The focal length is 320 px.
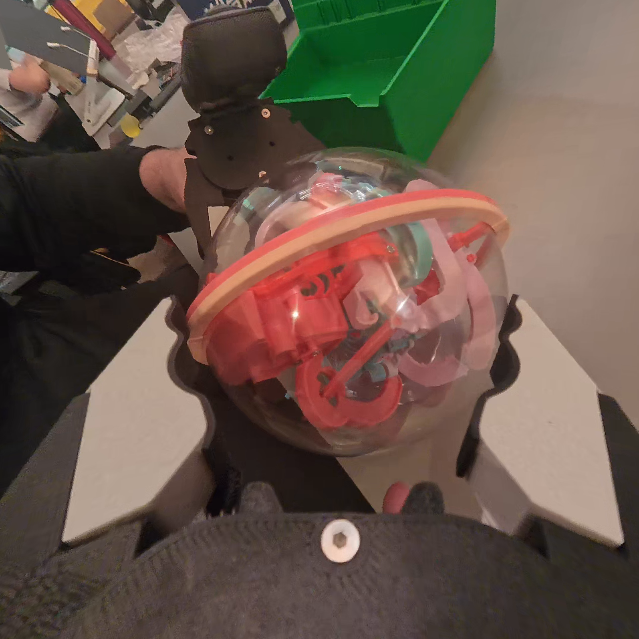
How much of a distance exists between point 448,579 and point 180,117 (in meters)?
0.879

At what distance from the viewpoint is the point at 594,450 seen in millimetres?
63

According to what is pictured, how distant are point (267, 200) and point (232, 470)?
23.1 cm

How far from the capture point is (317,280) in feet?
0.379

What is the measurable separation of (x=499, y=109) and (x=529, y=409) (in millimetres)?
347

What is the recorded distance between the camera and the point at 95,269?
0.693m

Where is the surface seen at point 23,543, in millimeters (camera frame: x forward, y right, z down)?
(56, -47, 36)

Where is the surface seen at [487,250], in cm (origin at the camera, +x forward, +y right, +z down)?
(12.6, 6.9, -2.8)

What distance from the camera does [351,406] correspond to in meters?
0.129

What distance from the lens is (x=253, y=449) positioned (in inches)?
11.19

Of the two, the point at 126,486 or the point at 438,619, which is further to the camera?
the point at 126,486

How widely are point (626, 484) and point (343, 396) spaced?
0.086 meters

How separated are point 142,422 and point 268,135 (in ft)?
0.698

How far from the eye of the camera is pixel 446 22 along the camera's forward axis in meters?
0.252

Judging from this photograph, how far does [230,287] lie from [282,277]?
18mm

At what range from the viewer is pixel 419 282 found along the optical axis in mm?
117

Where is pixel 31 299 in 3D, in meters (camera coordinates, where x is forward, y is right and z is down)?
(0.580, -0.477, -0.034)

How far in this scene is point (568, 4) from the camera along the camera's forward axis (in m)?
0.309

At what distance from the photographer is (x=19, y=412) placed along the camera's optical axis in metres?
0.292
